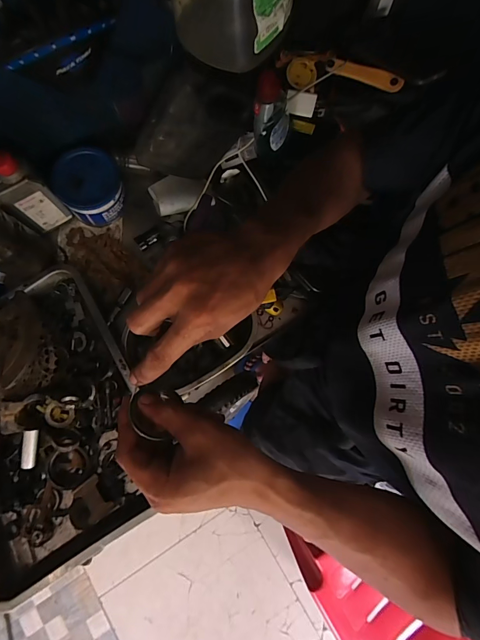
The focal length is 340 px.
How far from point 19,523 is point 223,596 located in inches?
44.66

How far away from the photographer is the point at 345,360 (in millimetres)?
432

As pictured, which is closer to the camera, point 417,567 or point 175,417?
point 175,417

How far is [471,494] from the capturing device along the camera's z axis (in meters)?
0.266

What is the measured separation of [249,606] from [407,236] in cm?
151.3

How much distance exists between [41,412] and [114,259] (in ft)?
0.868

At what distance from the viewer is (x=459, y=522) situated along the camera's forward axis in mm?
300

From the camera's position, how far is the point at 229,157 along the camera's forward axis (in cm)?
56.3

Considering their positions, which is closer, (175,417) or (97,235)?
(175,417)

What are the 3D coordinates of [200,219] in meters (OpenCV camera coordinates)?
(-0.076, -0.189, 0.605)

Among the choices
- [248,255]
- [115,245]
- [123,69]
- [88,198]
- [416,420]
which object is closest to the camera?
[248,255]

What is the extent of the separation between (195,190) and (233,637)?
5.006 ft

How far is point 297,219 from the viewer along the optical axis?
0.317 meters

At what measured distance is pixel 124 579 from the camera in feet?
4.451

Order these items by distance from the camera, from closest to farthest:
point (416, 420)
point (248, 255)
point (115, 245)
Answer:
point (248, 255) → point (416, 420) → point (115, 245)

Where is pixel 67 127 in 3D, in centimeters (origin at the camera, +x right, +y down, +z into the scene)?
(-26.3, -29.3, 47.1)

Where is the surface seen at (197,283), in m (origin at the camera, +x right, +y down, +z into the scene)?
(-0.034, -0.031, 0.260)

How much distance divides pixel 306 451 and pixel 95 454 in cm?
36.0

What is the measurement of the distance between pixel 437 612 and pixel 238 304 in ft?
1.036

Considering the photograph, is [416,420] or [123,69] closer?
[416,420]

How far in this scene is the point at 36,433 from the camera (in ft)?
1.678

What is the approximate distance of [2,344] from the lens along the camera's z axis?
19.39 inches

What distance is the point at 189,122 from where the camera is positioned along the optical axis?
18.04 inches
